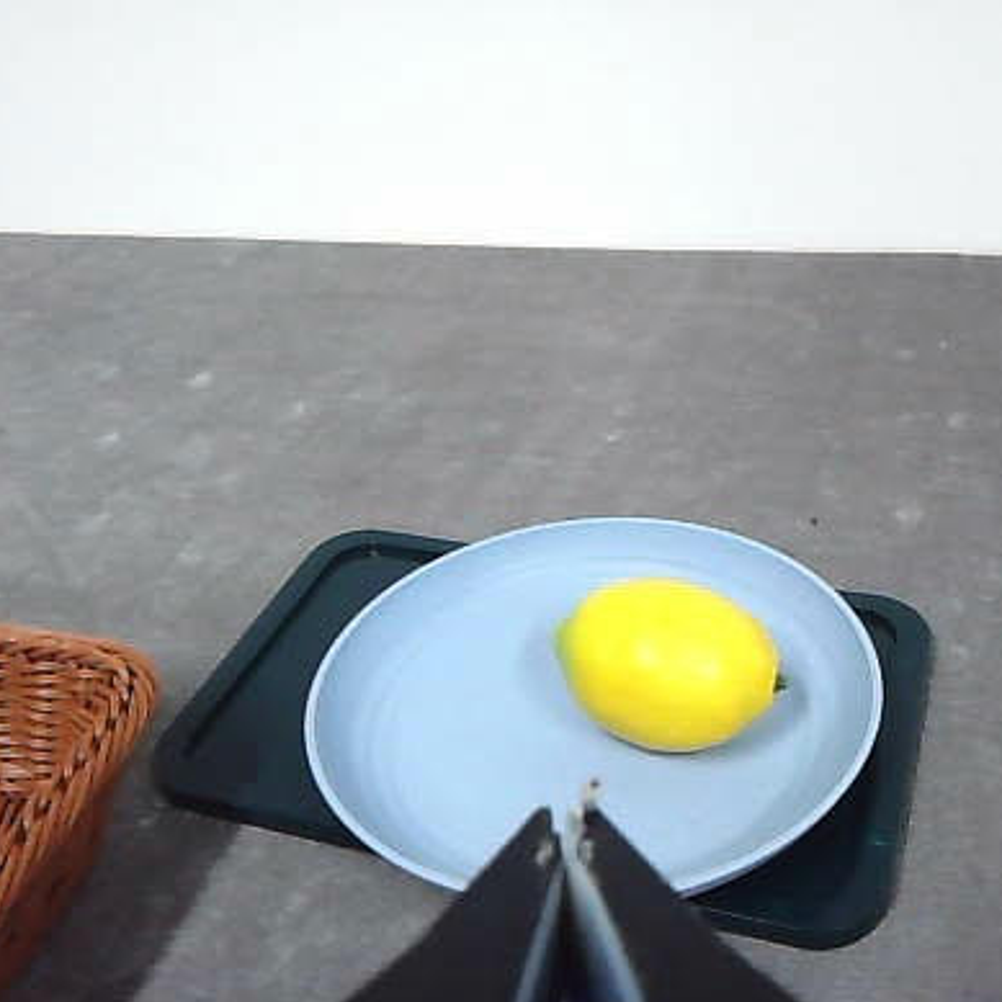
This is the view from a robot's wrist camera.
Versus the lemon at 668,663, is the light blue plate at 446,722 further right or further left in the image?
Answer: Left
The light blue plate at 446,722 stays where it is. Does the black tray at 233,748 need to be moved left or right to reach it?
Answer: Right
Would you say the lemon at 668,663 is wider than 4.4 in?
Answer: Nope
